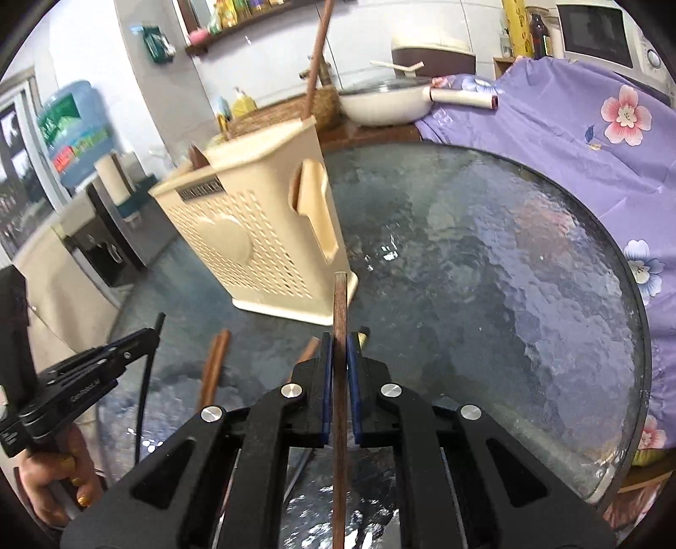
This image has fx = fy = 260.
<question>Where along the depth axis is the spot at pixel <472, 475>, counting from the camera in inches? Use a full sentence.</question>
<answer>The spot at pixel <472, 475> is at a depth of 1.7 inches.</answer>
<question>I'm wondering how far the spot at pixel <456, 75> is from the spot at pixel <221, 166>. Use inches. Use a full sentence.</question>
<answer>The estimated distance from the spot at pixel <456, 75> to the spot at pixel <221, 166> is 33.6 inches.</answer>
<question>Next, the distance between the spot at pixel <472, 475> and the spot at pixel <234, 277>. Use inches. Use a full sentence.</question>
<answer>The spot at pixel <472, 475> and the spot at pixel <234, 277> are 9.1 inches apart.</answer>
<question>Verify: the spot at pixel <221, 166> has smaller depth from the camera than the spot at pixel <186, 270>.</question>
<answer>yep</answer>
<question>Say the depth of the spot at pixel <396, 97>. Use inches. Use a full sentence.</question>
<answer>Seen from the camera, the spot at pixel <396, 97> lies at a depth of 21.2 inches.</answer>
